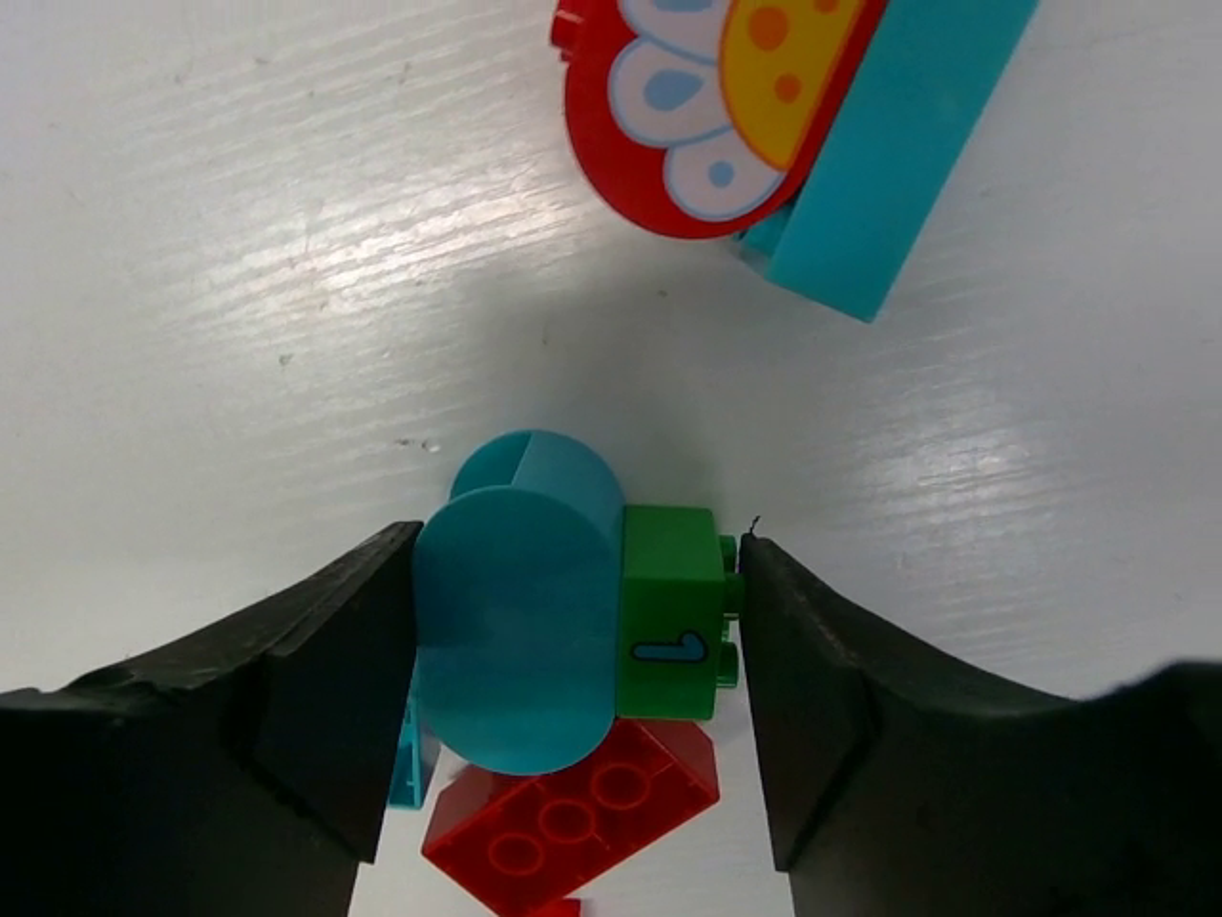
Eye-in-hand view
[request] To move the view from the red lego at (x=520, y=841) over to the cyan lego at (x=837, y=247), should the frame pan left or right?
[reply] Right
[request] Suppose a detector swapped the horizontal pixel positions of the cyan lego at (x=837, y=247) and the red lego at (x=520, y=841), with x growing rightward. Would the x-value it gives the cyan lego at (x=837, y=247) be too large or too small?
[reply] Too small
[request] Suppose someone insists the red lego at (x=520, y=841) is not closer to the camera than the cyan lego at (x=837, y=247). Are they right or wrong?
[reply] Right
